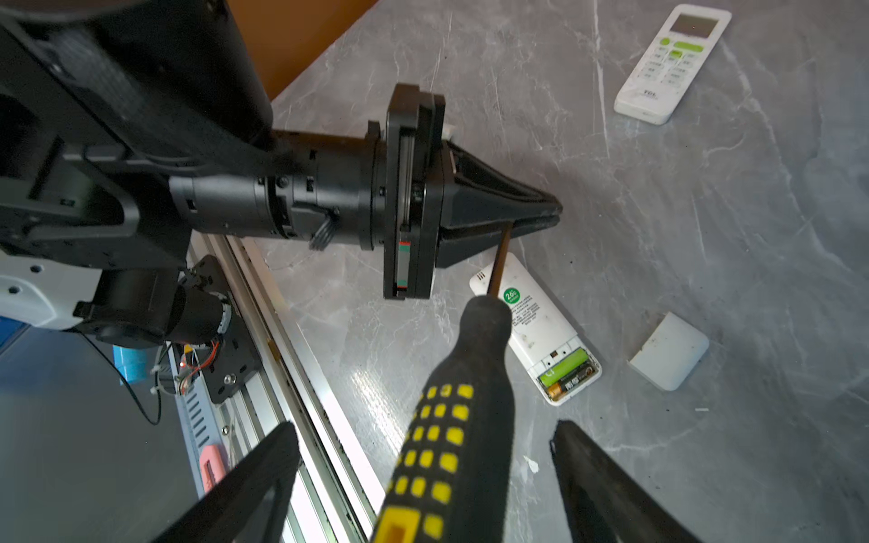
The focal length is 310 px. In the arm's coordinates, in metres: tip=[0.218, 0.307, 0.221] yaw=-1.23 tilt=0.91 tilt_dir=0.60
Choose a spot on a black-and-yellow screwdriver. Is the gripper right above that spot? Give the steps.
Black-and-yellow screwdriver: pixel (463, 413)
Where the gripper would land: (490, 412)
Gap right in the picture ≈ 0.018 m, after correcting for the viewing angle (in raw pixels, the point is left of the landing spot)
Gap up in the picture ≈ 0.007 m
Picture right, in the arm's axes = (cos(yaw), sin(yaw)) = (cos(-1.23), sin(-1.23)) = (0.334, -0.942)
Picture up, in the arm's axes = (-sin(yaw), cos(yaw)) = (0.942, 0.334)
Move = gap right · picture right + gap up · picture up = 0.018 · (0.334, -0.942) + 0.007 · (0.942, 0.334) = (0.013, -0.015) m
Goal = tip + move = (0.218, 0.307) + (0.013, -0.015) = (0.231, 0.292) m
Distance to move = √(0.013² + (-0.015)²) = 0.01985 m
Lined up (within 0.02 m)? 0.01985 < 0.02, so yes
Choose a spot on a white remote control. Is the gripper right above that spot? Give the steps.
White remote control: pixel (535, 324)
Where the gripper would land: (490, 412)
Gap right in the picture ≈ 0.048 m
Gap up in the picture ≈ 0.069 m
Picture right, in the arm's axes = (cos(yaw), sin(yaw)) = (cos(-1.23), sin(-1.23)) = (0.334, -0.942)
Picture up, in the arm's axes = (-sin(yaw), cos(yaw)) = (0.942, 0.334)
Move = gap right · picture right + gap up · picture up = 0.048 · (0.334, -0.942) + 0.069 · (0.942, 0.334) = (0.081, -0.022) m
Goal = tip + move = (0.218, 0.307) + (0.081, -0.022) = (0.299, 0.285) m
Distance to move = √(0.081² + (-0.022)²) = 0.084 m
Lined up (within 0.02 m)? 0.084 ≥ 0.02, so no
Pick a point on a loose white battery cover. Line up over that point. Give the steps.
Loose white battery cover: pixel (668, 350)
Where the gripper would land: (490, 412)
Gap right in the picture ≈ 0.145 m
Gap up in the picture ≈ 0.044 m
Picture right, in the arm's axes = (cos(yaw), sin(yaw)) = (cos(-1.23), sin(-1.23)) = (0.334, -0.942)
Picture up, in the arm's axes = (-sin(yaw), cos(yaw)) = (0.942, 0.334)
Move = gap right · picture right + gap up · picture up = 0.145 · (0.334, -0.942) + 0.044 · (0.942, 0.334) = (0.090, -0.122) m
Goal = tip + move = (0.218, 0.307) + (0.090, -0.122) = (0.308, 0.185) m
Distance to move = √(0.090² + (-0.122)²) = 0.152 m
Lined up already (within 0.02 m)? 0.152 ≥ 0.02, so no
